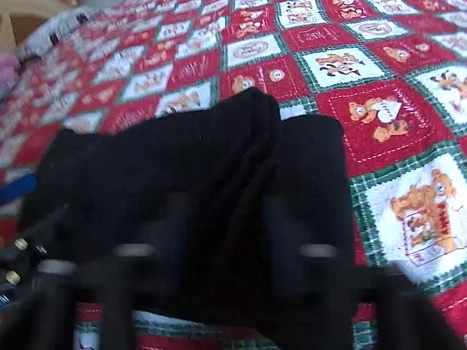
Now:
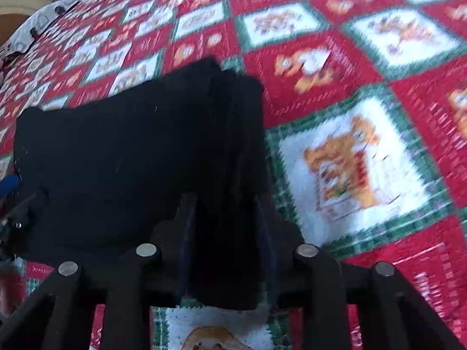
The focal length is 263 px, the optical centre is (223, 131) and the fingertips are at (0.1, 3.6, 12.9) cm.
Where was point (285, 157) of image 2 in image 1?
[372, 206]
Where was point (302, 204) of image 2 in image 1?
[391, 251]
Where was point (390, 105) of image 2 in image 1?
[460, 160]
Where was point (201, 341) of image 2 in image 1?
out of view
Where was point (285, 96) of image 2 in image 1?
[365, 145]
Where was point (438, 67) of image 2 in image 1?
out of view
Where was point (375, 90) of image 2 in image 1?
[448, 146]
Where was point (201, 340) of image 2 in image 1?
out of view
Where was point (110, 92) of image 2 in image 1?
[156, 117]
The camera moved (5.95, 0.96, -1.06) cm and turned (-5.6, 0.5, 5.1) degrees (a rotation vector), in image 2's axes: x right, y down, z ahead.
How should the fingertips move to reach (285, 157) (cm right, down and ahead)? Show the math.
Same point in image 1: (372, 206)
Lens distortion: too large to triangulate
Estimated depth ≈ 15.5 cm
Right of the camera = (x - centre x) × depth / focal length = (285 - 223) × 15.5 / 263 = 3.7 cm
Down from the camera = (y - centre y) × depth / focal length = (157 - 131) × 15.5 / 263 = 1.5 cm
From the fingertips = (right, down, depth) - fingertips = (3.7, 1.5, 15.5) - (0.1, 3.6, 12.9) = (3.6, -2.1, 2.6) cm
Would closing now pinch that exact spot? no
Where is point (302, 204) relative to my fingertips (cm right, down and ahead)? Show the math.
Same point in image 1: (391, 251)
Lens distortion: too large to triangulate
Estimated depth ≈ 13.3 cm
Right of the camera ≈ 4.2 cm
Down from the camera ≈ 3.9 cm
From the fingertips = (right, down, depth) - fingertips = (4.2, 3.9, 13.3) - (0.1, 3.6, 12.9) = (4.1, 0.3, 0.4) cm
Would closing now pinch that exact spot? maybe
